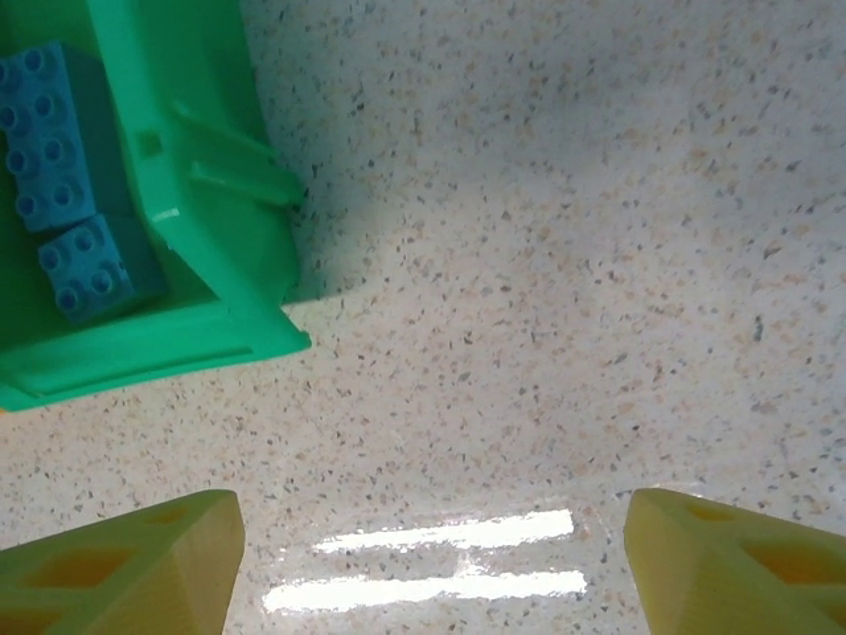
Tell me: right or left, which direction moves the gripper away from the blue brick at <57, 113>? right
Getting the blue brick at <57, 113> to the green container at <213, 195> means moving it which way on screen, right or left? right
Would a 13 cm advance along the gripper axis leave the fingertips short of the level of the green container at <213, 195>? No
